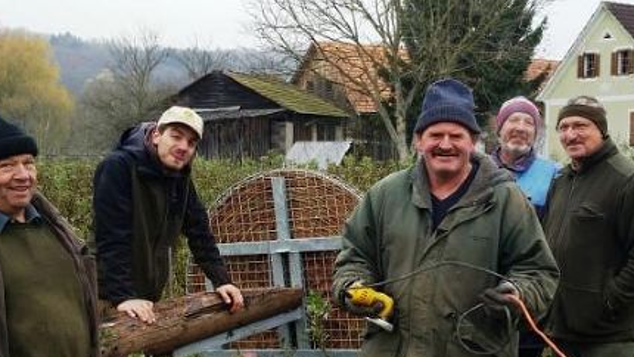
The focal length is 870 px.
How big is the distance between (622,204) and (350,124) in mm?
34962

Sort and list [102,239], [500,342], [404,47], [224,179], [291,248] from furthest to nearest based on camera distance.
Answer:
1. [404,47]
2. [224,179]
3. [291,248]
4. [102,239]
5. [500,342]

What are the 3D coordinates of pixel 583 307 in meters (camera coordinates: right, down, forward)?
(1.08, 0.52, 3.47)

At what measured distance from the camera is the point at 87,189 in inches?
518

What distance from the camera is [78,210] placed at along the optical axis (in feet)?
33.4

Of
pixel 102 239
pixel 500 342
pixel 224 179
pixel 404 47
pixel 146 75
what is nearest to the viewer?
pixel 500 342

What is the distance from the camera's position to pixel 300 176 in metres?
4.66

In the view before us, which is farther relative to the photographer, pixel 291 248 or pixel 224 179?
pixel 224 179

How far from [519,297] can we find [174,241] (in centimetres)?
197

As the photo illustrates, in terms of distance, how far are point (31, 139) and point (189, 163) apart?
3.72ft

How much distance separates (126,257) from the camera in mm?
3941

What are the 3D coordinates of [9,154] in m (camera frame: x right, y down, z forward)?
(-1.01, -0.08, 2.93)

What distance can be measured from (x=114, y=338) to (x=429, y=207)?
1.42 m

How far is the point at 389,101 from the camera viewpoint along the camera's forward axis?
35023 millimetres

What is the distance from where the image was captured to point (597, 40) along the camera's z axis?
1528 inches

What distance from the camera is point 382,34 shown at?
33.9 m

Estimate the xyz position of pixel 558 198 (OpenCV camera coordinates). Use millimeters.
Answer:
(1053, 87, 3775)

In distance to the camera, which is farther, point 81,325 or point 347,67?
point 347,67

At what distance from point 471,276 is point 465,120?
0.55 m

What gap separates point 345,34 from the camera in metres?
34.0

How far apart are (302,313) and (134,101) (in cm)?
4843

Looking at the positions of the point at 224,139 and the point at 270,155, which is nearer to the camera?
the point at 270,155

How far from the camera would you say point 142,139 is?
4.08m
